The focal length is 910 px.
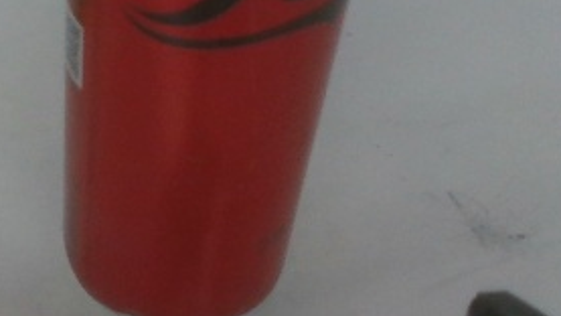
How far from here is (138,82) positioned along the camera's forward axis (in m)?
0.17

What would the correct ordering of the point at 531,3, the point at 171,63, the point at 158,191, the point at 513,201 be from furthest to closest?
the point at 531,3 > the point at 513,201 > the point at 158,191 > the point at 171,63

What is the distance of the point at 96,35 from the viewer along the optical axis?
16.7cm

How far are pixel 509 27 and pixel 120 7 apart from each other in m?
0.22

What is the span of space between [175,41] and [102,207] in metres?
0.05

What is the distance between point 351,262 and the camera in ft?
0.82

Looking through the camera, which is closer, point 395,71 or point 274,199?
point 274,199

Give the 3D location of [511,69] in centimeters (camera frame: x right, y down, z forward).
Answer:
(7.8, -3.0, 32.9)

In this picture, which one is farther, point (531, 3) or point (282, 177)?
point (531, 3)

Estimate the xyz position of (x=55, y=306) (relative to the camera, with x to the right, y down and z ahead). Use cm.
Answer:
(-5.6, 3.7, 22.4)

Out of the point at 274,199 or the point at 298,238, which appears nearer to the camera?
the point at 274,199

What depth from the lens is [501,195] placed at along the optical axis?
10.90 inches

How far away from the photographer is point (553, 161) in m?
0.29

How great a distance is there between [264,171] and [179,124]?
0.02 meters

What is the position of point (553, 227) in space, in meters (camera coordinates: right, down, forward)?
(0.076, 0.019, 0.270)

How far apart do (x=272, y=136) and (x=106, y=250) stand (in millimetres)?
49

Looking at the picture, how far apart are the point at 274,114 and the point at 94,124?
3.7 cm

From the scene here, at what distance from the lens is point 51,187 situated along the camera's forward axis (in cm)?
25.5

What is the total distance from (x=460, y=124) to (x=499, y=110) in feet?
0.06

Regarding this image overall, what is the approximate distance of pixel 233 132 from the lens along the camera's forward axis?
17.6 cm

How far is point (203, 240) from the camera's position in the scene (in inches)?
7.68

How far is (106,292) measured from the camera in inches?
8.39

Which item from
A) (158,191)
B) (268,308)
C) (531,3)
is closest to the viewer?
(158,191)
